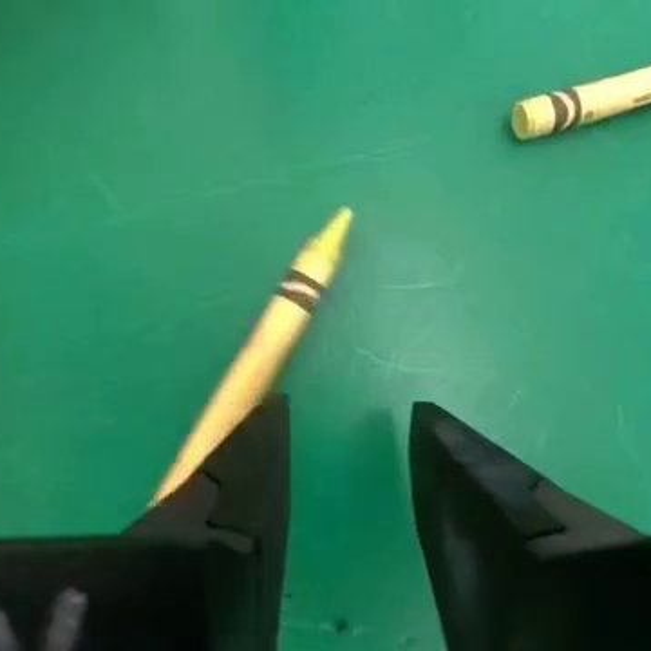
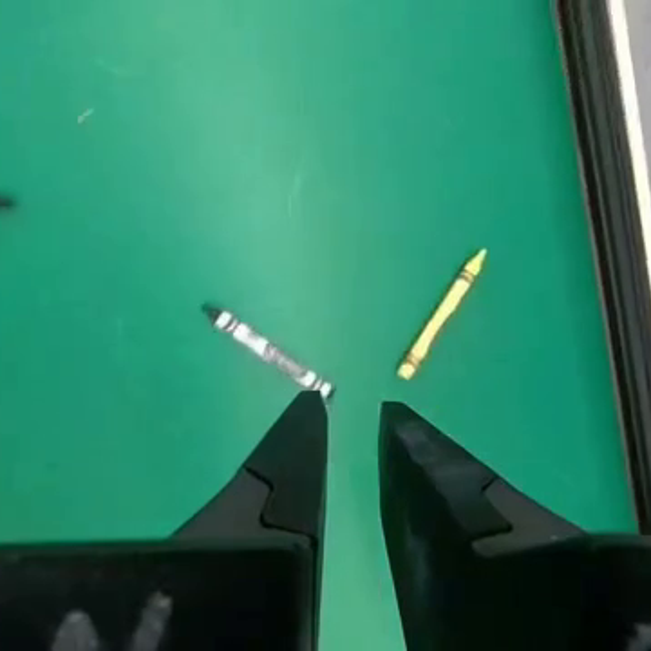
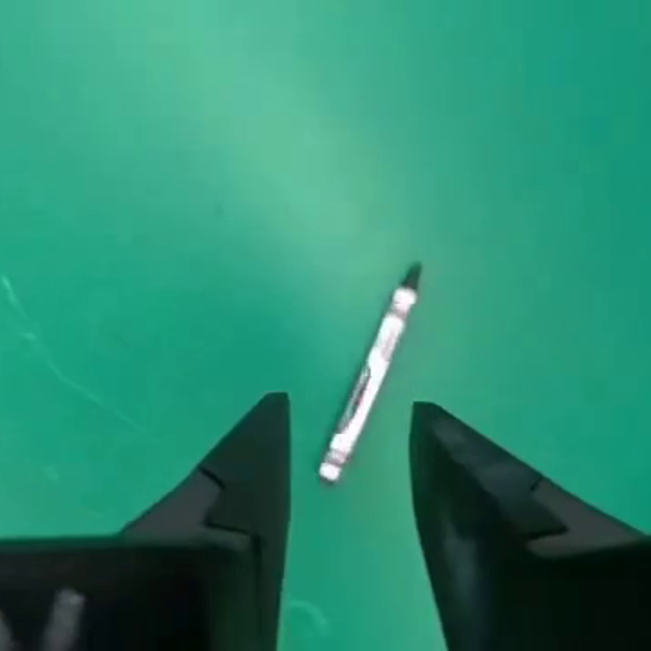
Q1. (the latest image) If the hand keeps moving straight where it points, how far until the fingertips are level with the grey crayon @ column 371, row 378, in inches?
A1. 3.9 in or so.

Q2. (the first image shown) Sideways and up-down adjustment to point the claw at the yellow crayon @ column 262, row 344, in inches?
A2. Correction is 0.7 in to the left and 0.3 in up.

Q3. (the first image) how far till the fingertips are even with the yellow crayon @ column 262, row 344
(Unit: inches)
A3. 0.8 in forward.

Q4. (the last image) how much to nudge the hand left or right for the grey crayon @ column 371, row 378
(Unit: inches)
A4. It's 0.6 in to the right.

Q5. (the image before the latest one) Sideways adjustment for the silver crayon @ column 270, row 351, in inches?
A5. 1.0 in to the left or so.

